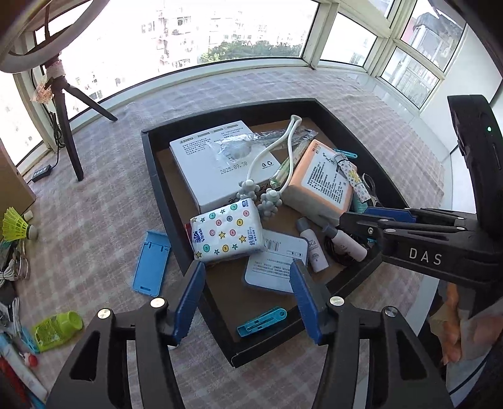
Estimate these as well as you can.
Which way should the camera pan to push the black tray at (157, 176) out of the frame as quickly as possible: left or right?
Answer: right
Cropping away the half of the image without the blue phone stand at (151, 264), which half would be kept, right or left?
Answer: left
